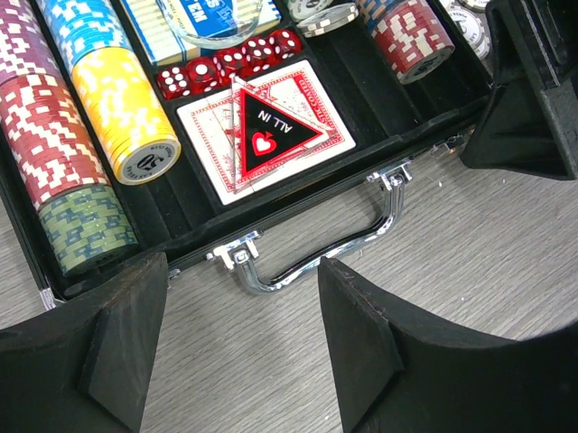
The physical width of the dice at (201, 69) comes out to 1.8 centimetres.
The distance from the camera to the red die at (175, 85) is 23.1 centimetres.
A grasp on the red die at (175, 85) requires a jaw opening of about 1.8 centimetres.
